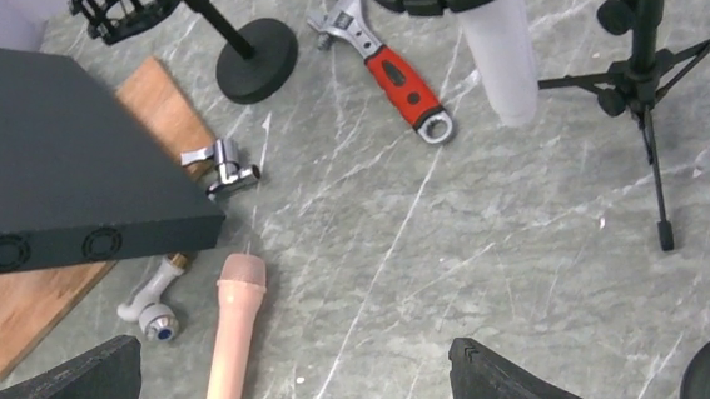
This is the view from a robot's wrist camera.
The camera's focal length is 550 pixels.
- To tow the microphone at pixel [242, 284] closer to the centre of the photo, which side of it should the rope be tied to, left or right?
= right
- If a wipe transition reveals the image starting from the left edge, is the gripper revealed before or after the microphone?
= after
